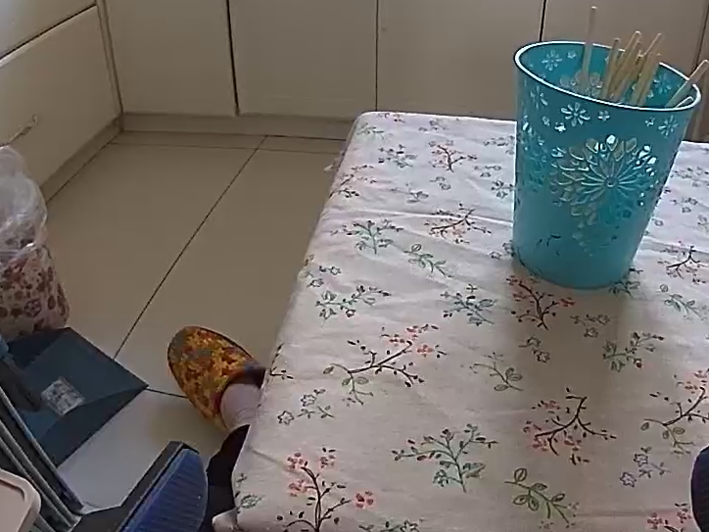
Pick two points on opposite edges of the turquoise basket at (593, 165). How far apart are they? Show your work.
Real size ≈ 10.7 cm
Opposite edges: (516, 150), (662, 188)
Size in the image = √((662 − 516)² + (188 − 150)²) = 151 px
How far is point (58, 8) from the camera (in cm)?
110.3
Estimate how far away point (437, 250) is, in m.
0.48
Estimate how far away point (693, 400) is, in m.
0.37
